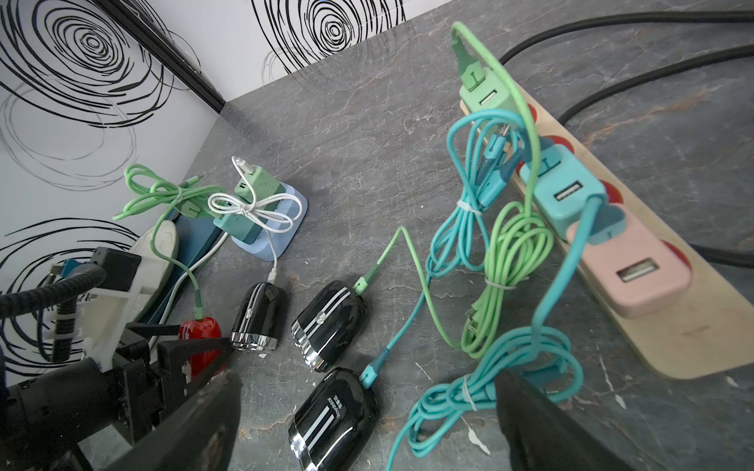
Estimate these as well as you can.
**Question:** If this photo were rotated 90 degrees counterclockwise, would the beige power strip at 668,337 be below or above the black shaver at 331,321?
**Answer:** above

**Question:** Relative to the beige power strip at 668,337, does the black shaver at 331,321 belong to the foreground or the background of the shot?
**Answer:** the background

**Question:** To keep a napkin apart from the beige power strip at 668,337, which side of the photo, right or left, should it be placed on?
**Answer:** left

